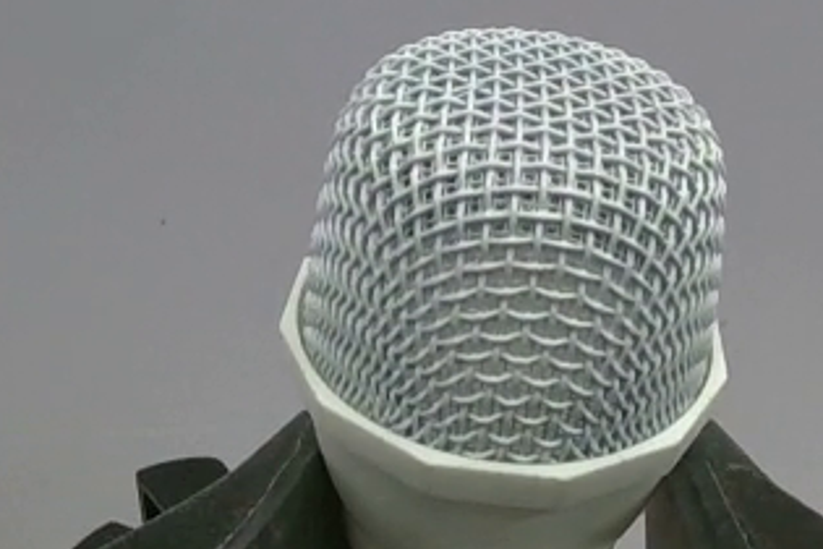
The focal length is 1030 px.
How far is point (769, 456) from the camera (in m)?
0.367
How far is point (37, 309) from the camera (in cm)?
24.3
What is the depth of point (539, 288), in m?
0.092
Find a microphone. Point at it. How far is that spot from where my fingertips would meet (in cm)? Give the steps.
Where the fingertips would meet: pixel (514, 429), depth ≈ 14.9 cm
Microphone: pixel (502, 325), depth ≈ 9.3 cm
Forward = object depth - fingertip depth = 9.3 - 14.9 = -5.6 cm
Right of the fingertips ≈ 0.1 cm
Down from the fingertips ≈ -1.6 cm
Distance = sqrt(forward^2 + right^2 + down^2) = sqrt((-5.6)^2 + 0.1^2 + (-1.6)^2) = 5.8 cm
